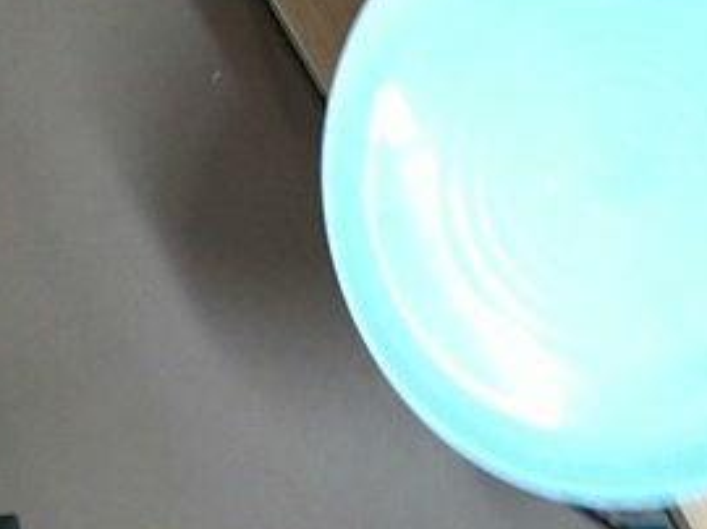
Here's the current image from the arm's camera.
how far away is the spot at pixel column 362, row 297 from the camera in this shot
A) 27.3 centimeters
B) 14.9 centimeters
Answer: A
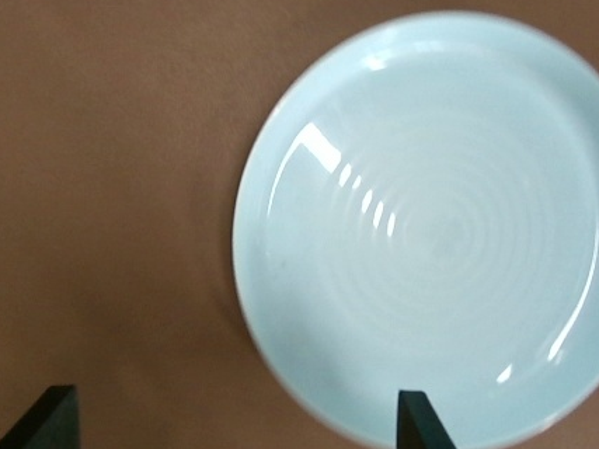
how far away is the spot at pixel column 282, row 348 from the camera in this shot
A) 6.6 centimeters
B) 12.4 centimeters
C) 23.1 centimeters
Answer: C
